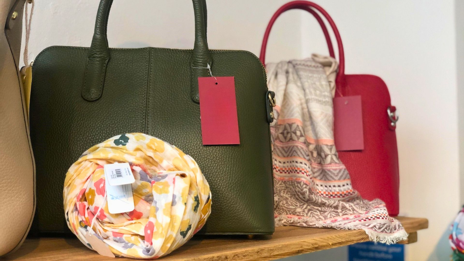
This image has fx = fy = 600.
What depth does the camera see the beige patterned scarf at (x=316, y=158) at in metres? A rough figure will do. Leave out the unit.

1.02

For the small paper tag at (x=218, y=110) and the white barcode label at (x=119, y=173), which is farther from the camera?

small paper tag

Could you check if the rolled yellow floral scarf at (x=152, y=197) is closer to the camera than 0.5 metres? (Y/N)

N

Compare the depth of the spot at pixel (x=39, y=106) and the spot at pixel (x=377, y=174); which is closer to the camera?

spot at pixel (x=39, y=106)

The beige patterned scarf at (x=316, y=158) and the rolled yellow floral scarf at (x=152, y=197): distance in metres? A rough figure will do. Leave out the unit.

0.39

